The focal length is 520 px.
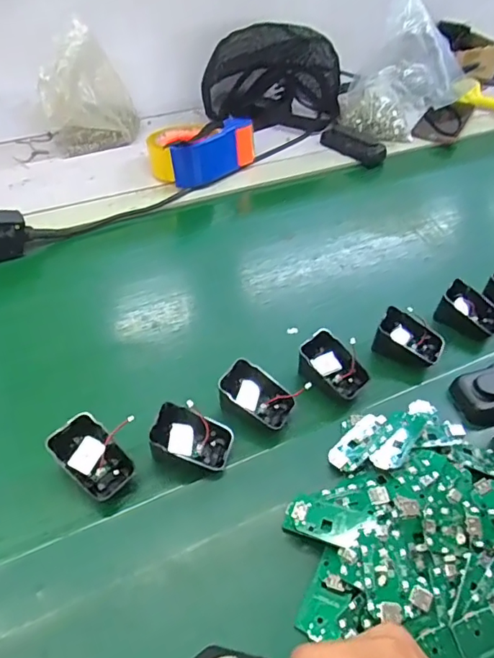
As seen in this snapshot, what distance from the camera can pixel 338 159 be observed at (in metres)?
0.855

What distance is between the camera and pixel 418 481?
0.425 metres

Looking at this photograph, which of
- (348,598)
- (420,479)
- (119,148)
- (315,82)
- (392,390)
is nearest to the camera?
(348,598)

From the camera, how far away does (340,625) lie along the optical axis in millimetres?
362

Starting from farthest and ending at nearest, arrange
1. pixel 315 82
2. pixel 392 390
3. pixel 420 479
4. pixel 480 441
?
1. pixel 315 82
2. pixel 392 390
3. pixel 480 441
4. pixel 420 479

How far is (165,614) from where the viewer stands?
0.372 meters

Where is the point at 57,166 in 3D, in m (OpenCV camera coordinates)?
(-0.291, -0.250, 0.803)

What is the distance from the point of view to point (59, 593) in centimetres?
37.8

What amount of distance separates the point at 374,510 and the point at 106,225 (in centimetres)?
50.6

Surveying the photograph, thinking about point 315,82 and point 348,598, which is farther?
point 315,82

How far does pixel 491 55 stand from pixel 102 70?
0.790 m

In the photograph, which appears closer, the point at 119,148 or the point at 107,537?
the point at 107,537

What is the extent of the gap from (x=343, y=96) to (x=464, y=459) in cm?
75.1

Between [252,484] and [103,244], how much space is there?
1.378 feet

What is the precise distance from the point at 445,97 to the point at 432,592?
714 mm

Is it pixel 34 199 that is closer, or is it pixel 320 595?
pixel 320 595

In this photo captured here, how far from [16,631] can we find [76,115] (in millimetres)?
689

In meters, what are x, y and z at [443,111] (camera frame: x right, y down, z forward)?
(0.413, -0.455, 1.094)

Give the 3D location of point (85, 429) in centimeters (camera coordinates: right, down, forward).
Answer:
(-13.6, 8.4, 43.9)

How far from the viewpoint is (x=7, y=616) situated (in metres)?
0.365

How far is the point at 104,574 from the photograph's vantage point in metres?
0.389

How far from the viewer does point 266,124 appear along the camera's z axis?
96.8cm

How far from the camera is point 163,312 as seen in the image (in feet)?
1.932
